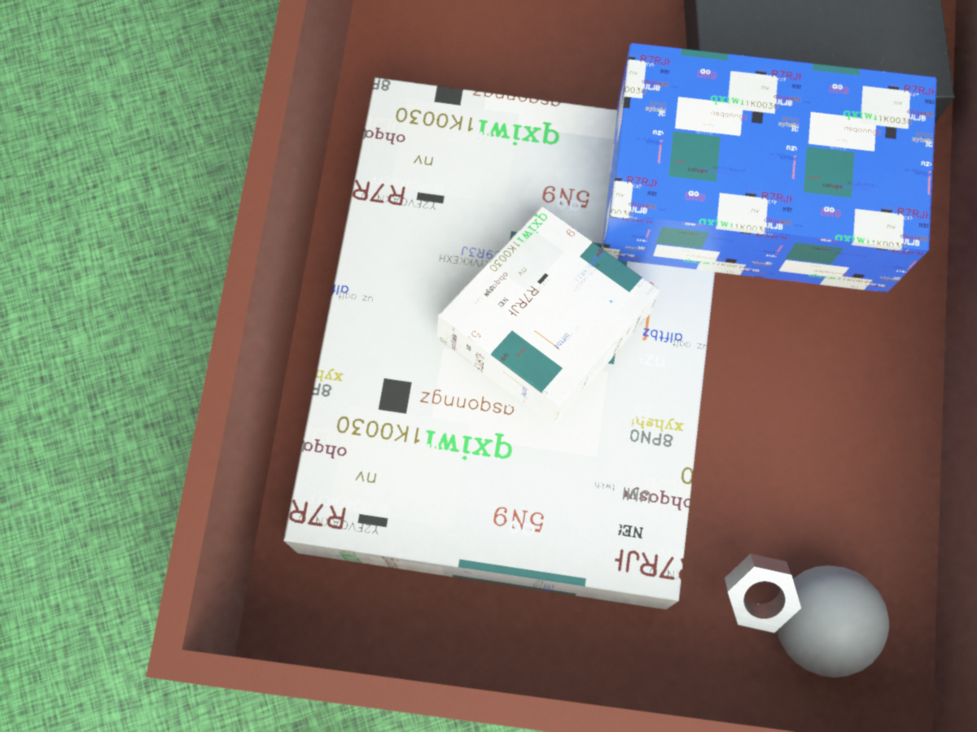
Pixel (159, 219): more than 2 metres from the lens or not? Yes or no?
Answer: No.
What's the distance between the box at (444, 426) and the ball at (835, 622)? A rough figure will do. Reply in plain English.
Answer: Roughly 0.22 metres in a straight line.
Say how far pixel (930, 625) is from pixel (359, 608). A rough figure will do. Reply in plain English.
Answer: Roughly 0.31 metres in a straight line.
Calculate the distance from pixel (159, 219) to pixel (792, 140). A rough figure will do. Reply in plain English.
Answer: Looks like 0.37 metres.
Give an estimate of the distance between pixel (672, 451) and pixel (695, 132). A rough figure will do. Reply in plain English.
Answer: About 0.16 metres.
